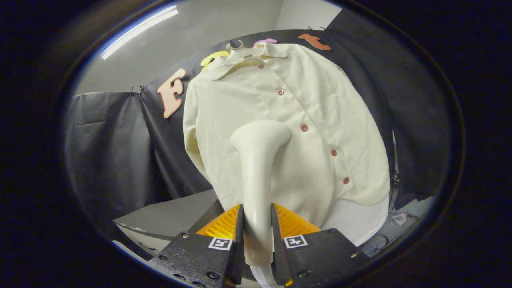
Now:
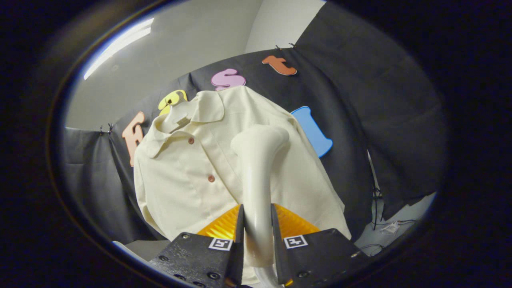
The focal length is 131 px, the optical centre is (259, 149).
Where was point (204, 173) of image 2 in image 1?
[273, 89]
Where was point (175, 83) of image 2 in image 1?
[215, 47]
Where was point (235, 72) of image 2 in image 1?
[275, 41]
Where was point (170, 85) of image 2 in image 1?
[210, 49]
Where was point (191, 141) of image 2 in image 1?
[260, 68]
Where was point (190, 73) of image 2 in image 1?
[230, 40]
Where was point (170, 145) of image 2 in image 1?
[238, 70]
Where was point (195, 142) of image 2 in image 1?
[265, 69]
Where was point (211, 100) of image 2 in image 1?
[274, 48]
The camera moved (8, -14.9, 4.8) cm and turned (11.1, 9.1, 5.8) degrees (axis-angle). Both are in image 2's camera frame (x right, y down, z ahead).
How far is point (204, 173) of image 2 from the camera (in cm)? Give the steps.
Match in image 1: (273, 89)
Lens distortion: too large to triangulate
Depth by eye ~ 23.1 cm
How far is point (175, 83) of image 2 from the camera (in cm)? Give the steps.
Match in image 1: (215, 47)
Lens distortion: too large to triangulate
Depth by eye ~ 65.3 cm
